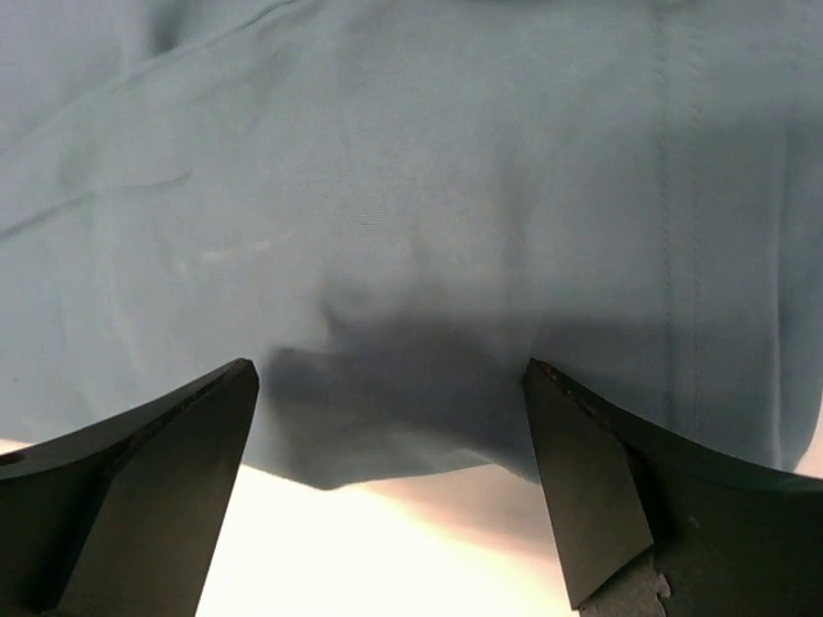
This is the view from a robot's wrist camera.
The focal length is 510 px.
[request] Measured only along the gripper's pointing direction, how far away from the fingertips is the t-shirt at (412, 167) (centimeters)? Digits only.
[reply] 4.0
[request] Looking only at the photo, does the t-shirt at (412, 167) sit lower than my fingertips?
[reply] no
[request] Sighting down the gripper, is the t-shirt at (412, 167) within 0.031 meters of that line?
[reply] no
